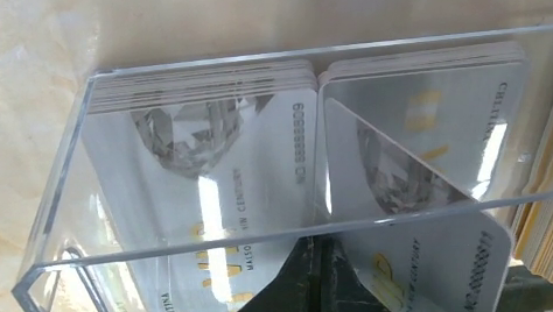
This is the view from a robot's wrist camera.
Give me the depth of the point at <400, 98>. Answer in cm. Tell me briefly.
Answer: The camera sees the point at <400, 98> at a depth of 12.3 cm.
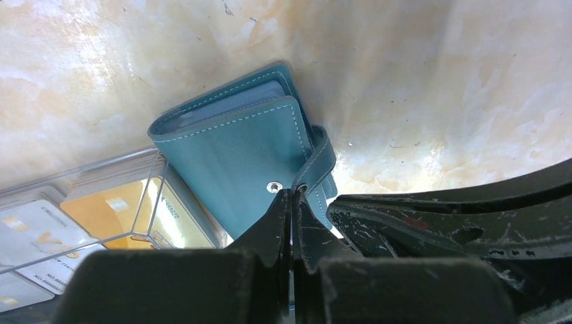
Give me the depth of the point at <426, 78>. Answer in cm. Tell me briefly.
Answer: The camera sees the point at <426, 78> at a depth of 16.1 cm.
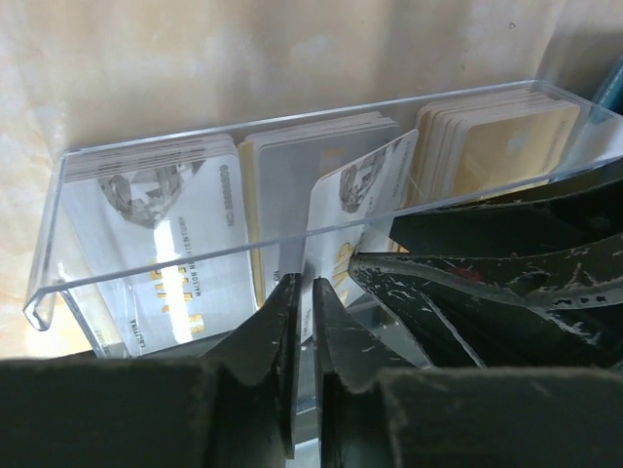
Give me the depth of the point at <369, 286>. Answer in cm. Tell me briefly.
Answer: The camera sees the point at <369, 286> at a depth of 16.3 cm.
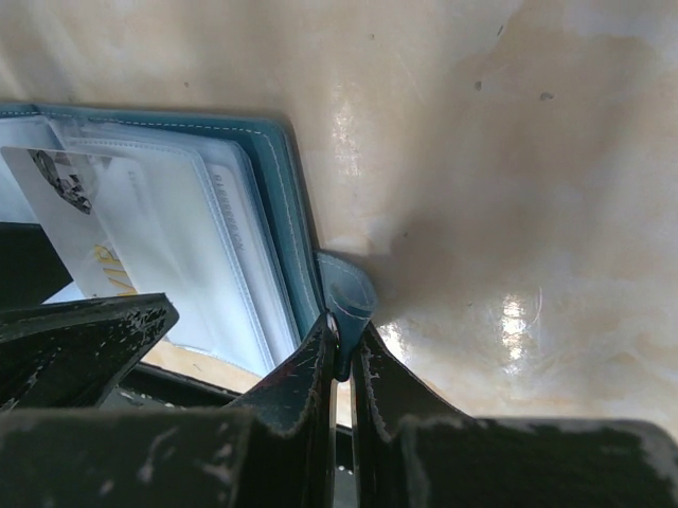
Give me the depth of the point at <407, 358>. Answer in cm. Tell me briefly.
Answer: The camera sees the point at <407, 358> at a depth of 15.1 cm.
